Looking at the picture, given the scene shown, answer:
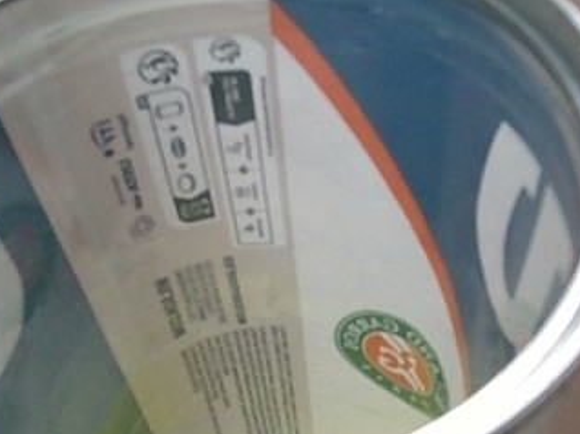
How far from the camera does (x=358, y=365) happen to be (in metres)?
0.184

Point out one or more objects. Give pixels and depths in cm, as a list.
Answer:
- can (199, 250): 16.5 cm

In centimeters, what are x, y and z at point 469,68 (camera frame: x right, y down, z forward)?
(3.2, -2.6, 12.5)

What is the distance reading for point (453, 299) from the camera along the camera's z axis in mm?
154

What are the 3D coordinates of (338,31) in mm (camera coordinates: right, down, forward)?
(9, -35, 136)

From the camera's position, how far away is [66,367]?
0.157 metres

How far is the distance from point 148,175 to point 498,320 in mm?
78

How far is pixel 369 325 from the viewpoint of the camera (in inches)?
6.84

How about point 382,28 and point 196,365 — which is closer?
point 382,28

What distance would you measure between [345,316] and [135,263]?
52 mm

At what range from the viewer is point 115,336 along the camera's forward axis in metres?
0.167

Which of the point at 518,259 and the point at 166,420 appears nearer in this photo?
the point at 518,259

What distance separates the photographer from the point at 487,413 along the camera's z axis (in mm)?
66

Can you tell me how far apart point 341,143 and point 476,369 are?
5.7 centimetres

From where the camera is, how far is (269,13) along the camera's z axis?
0.138 m

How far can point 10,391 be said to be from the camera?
0.141m

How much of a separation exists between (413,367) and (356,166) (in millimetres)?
57

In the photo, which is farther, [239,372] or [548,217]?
[239,372]
